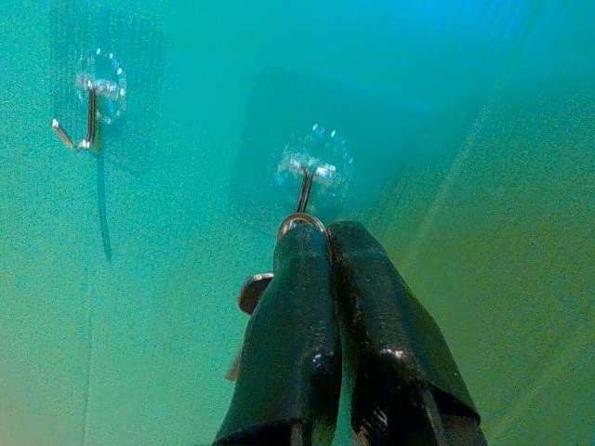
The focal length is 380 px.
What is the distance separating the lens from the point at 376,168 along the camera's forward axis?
0.113m

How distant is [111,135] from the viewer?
14.4 cm

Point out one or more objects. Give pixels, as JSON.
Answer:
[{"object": "key ring", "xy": [303, 217]}]

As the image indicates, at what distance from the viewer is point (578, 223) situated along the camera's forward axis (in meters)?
0.106

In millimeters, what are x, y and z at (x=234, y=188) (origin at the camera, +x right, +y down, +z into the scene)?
(-22, -11, 133)

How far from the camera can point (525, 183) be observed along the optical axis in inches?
4.13

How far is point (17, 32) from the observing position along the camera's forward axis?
14.2cm

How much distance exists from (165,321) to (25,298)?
91 mm

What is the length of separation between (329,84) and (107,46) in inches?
3.23

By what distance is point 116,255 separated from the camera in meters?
0.169

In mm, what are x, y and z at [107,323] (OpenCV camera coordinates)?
(-97, 53, 191)

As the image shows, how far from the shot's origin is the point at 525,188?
0.346 feet

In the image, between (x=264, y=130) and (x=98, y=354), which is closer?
(x=264, y=130)

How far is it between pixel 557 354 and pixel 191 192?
137mm

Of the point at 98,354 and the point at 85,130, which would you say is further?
the point at 98,354

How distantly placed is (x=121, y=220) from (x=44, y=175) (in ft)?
0.135

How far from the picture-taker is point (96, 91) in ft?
0.458

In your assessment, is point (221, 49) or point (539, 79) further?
point (221, 49)
